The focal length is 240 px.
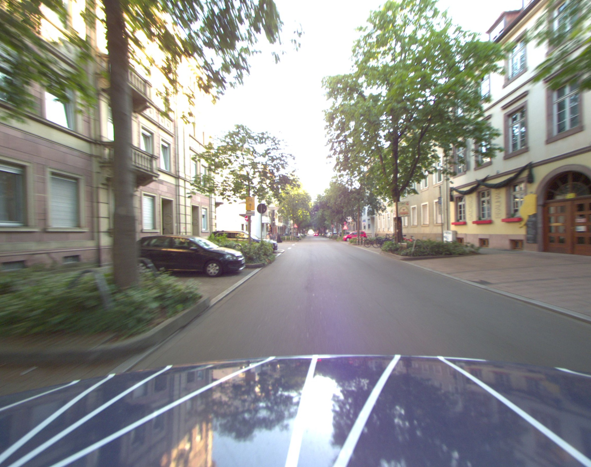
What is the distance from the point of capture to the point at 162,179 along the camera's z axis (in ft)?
49.5

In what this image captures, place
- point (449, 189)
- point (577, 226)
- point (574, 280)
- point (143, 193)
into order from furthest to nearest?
1. point (449, 189)
2. point (143, 193)
3. point (577, 226)
4. point (574, 280)

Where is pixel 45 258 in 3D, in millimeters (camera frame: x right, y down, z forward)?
(-8017, 797, 8607)

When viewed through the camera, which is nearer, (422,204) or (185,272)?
(185,272)

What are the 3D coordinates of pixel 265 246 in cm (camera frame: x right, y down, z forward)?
(-157, 69, 1366)

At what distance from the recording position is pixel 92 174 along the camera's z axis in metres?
10.5

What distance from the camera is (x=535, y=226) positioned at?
10.9m

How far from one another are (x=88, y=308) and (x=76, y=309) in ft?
0.41

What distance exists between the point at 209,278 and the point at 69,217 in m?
5.86

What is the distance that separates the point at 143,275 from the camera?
488 centimetres

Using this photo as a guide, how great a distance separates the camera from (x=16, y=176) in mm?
8114

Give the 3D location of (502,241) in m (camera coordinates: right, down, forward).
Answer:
(11.96, 0.45, 13.02)

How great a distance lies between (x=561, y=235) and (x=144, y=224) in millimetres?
20314

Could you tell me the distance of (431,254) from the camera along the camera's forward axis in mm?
11988

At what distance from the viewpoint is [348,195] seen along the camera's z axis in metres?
24.4

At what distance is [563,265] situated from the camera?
26.0ft

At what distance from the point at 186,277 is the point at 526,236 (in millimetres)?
16090

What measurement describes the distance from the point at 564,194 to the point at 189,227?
21.0 metres

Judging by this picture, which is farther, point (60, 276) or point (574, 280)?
point (60, 276)

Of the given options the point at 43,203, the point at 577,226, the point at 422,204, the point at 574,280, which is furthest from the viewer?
the point at 422,204

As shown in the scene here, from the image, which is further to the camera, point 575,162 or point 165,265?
point 575,162

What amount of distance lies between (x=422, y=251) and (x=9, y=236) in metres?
15.5

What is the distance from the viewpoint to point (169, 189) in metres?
15.8
